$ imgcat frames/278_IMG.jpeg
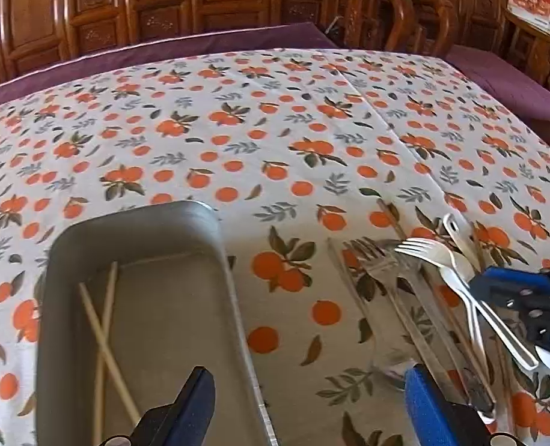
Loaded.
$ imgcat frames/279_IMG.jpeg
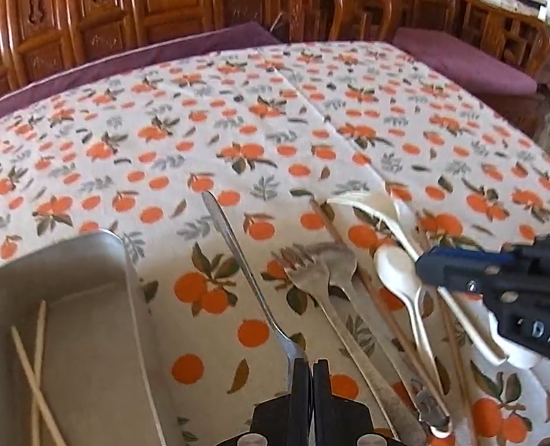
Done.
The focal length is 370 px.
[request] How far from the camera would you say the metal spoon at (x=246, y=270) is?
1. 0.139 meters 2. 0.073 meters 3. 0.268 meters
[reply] 3
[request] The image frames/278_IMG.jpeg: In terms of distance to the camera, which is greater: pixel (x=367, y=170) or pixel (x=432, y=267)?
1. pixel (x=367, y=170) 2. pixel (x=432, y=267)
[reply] 1
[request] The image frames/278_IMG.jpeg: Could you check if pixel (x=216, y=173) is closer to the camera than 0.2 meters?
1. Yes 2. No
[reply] 2
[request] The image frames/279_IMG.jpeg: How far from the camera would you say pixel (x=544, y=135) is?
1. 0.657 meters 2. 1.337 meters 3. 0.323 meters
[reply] 2
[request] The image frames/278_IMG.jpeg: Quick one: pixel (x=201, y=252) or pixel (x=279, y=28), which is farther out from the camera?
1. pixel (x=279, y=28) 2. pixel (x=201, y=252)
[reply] 1
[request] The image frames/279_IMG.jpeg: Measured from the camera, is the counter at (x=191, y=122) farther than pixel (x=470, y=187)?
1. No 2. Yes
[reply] 2
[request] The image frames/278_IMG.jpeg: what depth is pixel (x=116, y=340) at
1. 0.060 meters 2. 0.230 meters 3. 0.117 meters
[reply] 2
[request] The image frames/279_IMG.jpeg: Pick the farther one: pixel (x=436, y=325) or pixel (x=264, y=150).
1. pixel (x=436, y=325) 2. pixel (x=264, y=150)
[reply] 2
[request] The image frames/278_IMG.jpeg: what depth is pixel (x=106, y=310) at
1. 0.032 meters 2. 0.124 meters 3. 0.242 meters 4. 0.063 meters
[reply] 3
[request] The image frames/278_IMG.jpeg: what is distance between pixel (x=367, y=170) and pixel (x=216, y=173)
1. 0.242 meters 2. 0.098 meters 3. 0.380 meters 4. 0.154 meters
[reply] 4
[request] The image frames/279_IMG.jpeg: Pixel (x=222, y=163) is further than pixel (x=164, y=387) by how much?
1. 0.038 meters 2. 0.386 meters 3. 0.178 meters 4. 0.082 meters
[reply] 3
